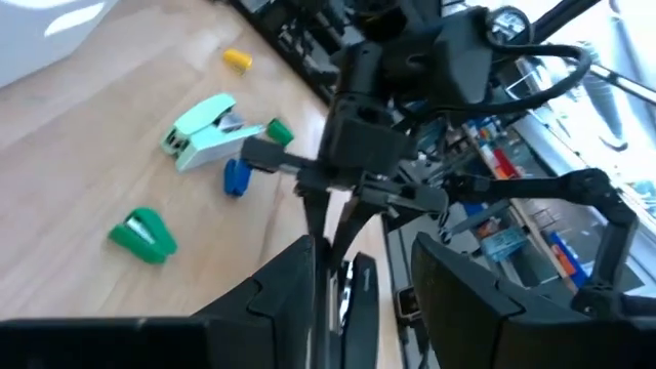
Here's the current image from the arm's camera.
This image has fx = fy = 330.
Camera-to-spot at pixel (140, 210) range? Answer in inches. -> About 8.7 inches
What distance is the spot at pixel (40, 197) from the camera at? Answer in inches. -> About 7.6 inches
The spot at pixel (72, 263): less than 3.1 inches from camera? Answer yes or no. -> No
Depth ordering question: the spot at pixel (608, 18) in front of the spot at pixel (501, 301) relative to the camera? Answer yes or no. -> No
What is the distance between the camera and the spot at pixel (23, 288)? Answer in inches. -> About 6.5 inches
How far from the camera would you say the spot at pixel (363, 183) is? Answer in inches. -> About 10.5 inches
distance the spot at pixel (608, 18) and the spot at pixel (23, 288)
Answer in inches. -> About 189.6 inches
